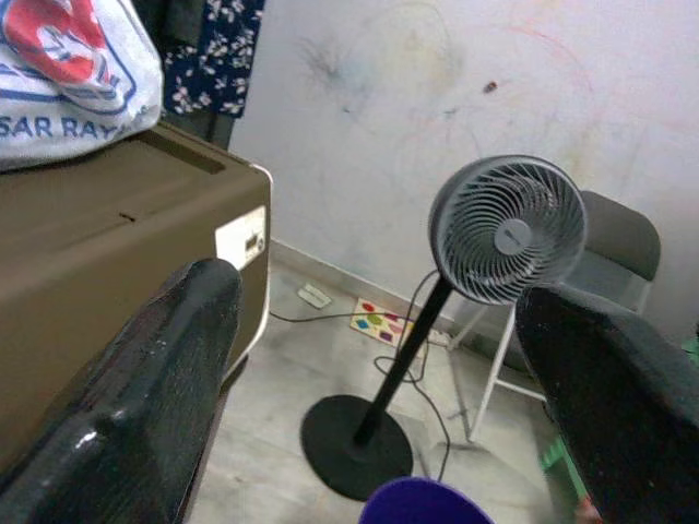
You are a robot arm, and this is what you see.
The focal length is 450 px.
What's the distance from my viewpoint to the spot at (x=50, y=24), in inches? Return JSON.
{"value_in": 11.9}
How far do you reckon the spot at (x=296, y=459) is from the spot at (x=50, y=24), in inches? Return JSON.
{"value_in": 38.9}
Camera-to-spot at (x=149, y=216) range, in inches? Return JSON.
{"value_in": 12.3}
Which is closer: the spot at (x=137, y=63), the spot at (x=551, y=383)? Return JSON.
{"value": "spot at (x=551, y=383)"}
